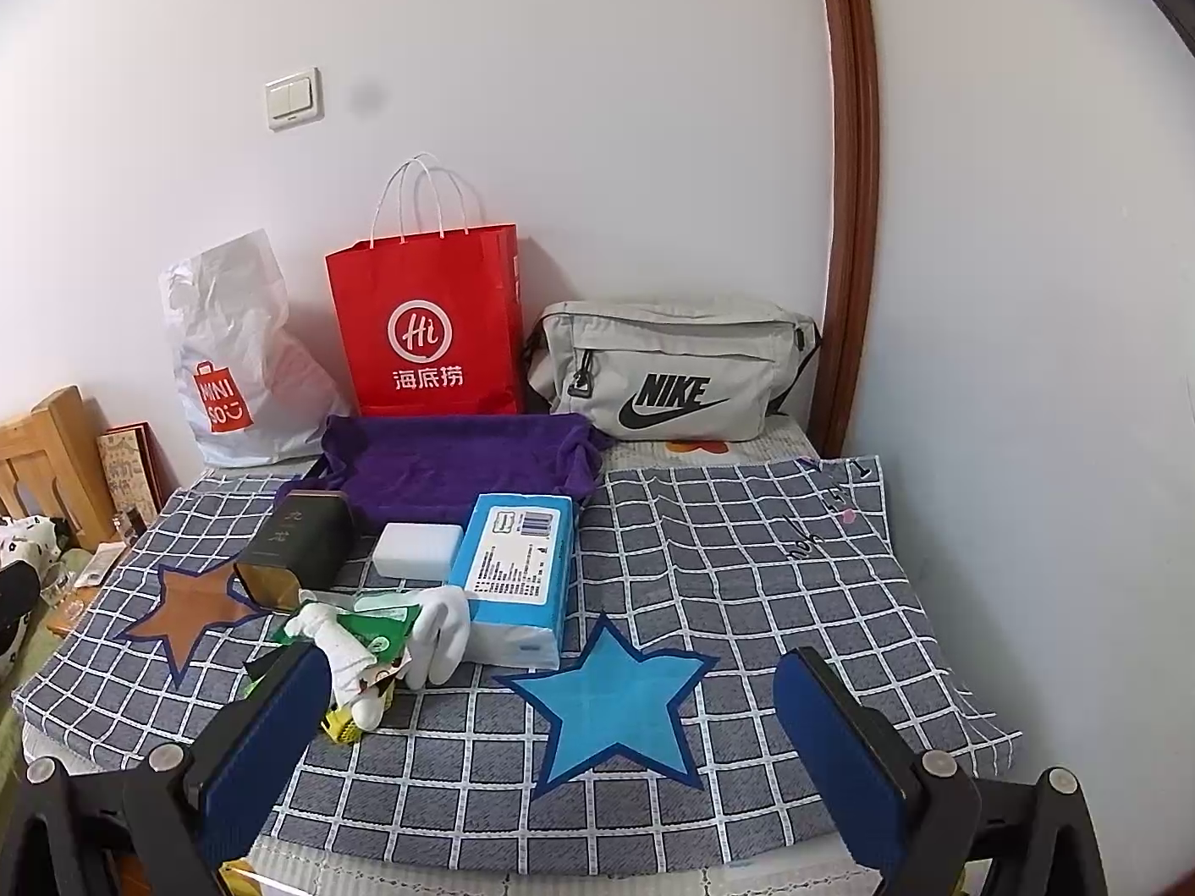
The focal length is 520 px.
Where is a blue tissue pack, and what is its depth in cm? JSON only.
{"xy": [510, 566], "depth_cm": 41.3}
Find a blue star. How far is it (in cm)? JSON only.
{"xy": [614, 704], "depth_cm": 36.0}
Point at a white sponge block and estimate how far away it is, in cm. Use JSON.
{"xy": [412, 551], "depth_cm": 47.5}
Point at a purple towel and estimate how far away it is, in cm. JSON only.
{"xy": [398, 467], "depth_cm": 64.6}
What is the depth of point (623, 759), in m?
0.322
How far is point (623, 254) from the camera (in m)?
0.680
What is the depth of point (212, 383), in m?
0.568
